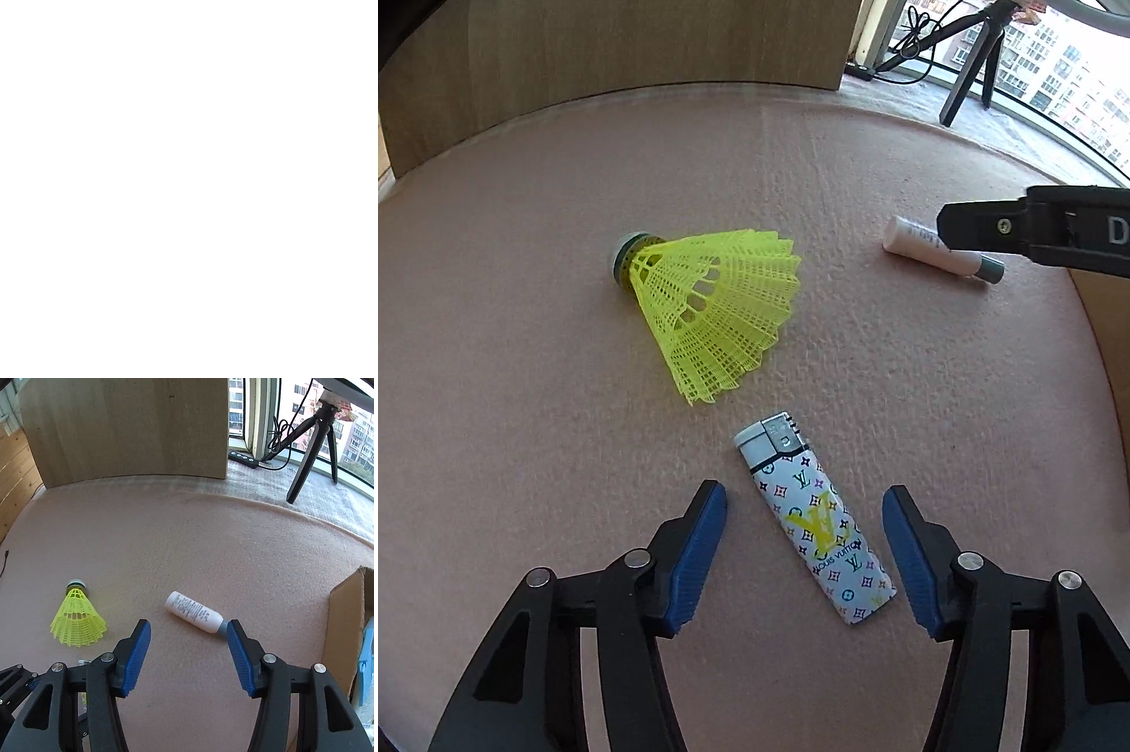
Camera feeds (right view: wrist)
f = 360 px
**Question:** the white patterned lighter @ (814,522) broader than 2 in
**Answer:** no

**Question:** Estimate depth: the white patterned lighter @ (814,522). I need it in inches.
**Answer:** 4.6 in

